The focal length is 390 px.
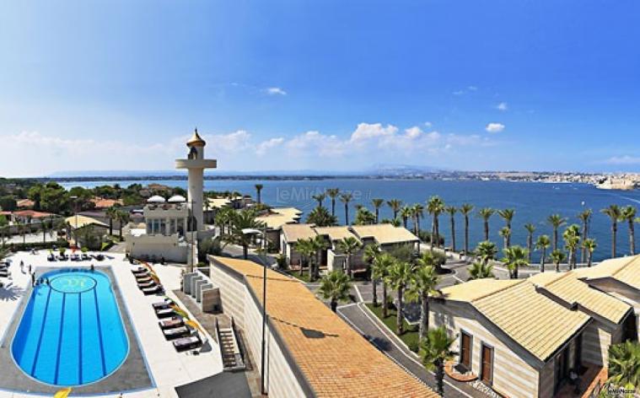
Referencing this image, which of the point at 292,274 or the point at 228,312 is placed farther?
the point at 292,274

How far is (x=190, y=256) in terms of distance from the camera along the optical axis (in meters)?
47.5

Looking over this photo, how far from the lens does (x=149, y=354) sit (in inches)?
889

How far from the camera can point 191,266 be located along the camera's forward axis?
41031 millimetres

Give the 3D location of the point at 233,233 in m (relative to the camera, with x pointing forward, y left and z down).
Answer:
(49.56, 10.81, 4.40)

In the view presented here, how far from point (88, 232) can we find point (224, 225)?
1912 cm

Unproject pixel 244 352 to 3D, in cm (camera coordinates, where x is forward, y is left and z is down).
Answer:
(2214, 422, 864)

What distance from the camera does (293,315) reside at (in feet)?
64.4

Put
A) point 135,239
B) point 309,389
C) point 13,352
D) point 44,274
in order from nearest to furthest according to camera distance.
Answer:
point 309,389
point 13,352
point 44,274
point 135,239

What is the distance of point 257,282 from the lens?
80.6 feet

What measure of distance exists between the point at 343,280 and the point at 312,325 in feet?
34.0

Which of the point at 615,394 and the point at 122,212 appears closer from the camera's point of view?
the point at 615,394

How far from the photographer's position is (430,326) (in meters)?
25.8

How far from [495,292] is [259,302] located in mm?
14066

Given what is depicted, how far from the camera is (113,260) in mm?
46625

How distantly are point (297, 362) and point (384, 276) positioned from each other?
17.9 metres

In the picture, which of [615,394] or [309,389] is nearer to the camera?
[309,389]

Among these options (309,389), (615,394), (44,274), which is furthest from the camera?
(44,274)

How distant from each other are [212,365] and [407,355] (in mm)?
12786

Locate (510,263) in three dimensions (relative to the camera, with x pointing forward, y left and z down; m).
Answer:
(35.56, -17.19, 5.82)

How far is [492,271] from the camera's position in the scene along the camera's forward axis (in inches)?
1847

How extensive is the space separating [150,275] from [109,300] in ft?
20.5

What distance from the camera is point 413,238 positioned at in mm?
51531
